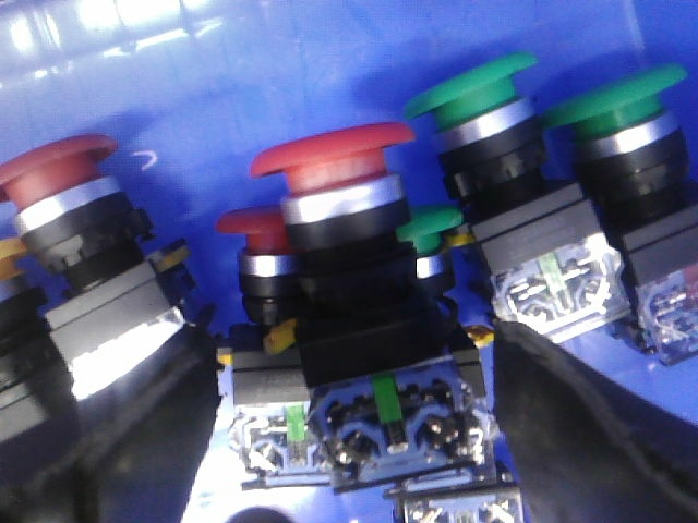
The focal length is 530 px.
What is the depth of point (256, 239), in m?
0.14
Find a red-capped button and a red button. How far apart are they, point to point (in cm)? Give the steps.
Red-capped button: at (321, 162), depth ≈ 11.4 cm
Red button: at (260, 223), depth ≈ 13.7 cm
Difference across the image ≈ 2.1 cm
Depth difference = 13.7 - 11.4 = 2.3 cm
Straight-line distance = √(difference across the image² + depth difference²) = √(2.1² + 2.3²) = 3.1 cm
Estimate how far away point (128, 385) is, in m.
0.08
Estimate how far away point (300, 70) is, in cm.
16.9
